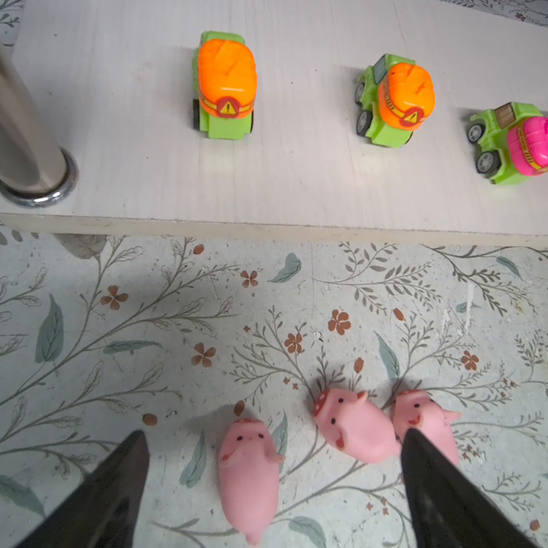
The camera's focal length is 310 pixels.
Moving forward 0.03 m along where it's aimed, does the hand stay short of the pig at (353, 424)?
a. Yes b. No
a. Yes
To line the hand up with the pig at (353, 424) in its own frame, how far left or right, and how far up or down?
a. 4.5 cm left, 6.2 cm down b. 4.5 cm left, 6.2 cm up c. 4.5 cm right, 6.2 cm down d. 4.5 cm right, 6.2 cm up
c. 4.5 cm right, 6.2 cm down
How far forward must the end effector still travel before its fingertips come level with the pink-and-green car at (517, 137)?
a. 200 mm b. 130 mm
b. 130 mm
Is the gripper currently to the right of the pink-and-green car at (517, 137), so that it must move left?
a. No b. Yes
a. No
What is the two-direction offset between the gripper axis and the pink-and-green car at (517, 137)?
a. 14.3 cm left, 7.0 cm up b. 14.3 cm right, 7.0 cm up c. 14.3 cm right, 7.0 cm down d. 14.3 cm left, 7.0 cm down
b. 14.3 cm right, 7.0 cm up
